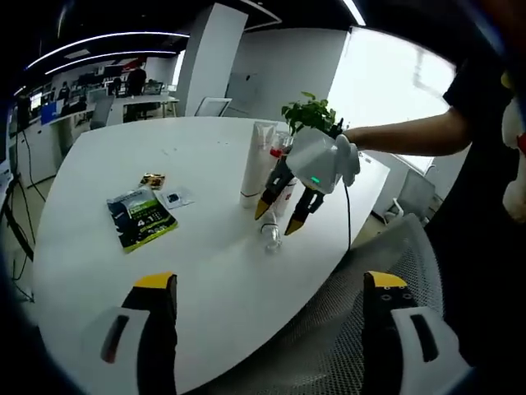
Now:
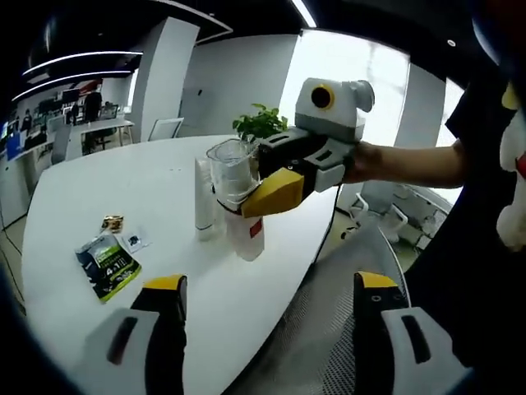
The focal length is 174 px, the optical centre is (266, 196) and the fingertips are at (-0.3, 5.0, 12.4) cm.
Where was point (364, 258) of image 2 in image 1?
[393, 254]
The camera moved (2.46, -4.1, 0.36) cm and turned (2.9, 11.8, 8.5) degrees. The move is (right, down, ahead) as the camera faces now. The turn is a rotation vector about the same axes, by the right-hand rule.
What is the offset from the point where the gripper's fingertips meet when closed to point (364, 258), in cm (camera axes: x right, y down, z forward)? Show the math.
In image 1: (393, 254)
Lens distortion: too large to triangulate
Depth by eye ≈ 25.5 cm
Right of the camera ≈ 17.1 cm
Down from the camera ≈ 10.8 cm
From the fingertips = (right, down, depth) - fingertips = (17.1, 10.8, 25.5) - (-0.3, 5.0, 12.4) = (17.4, 5.8, 13.1) cm
Between the fingers? no
